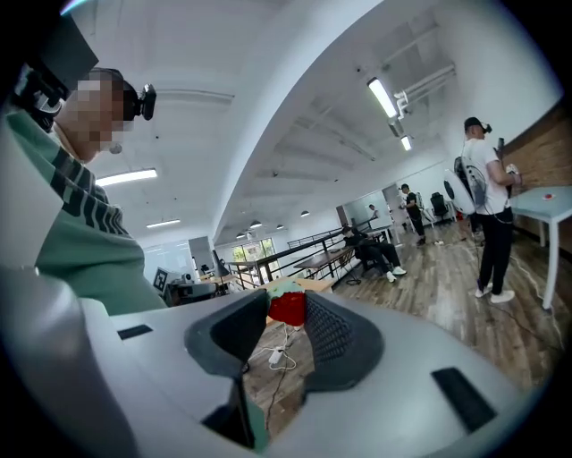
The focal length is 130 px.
depth at the spot at pixel (288, 152) ... 3.82 metres
the spot at pixel (194, 141) z distance from camera ... 2.32 metres
the spot at pixel (267, 274) z-depth ... 2.02 metres
line length the spot at pixel (392, 170) to the spot at pixel (267, 274) ... 6.47 metres
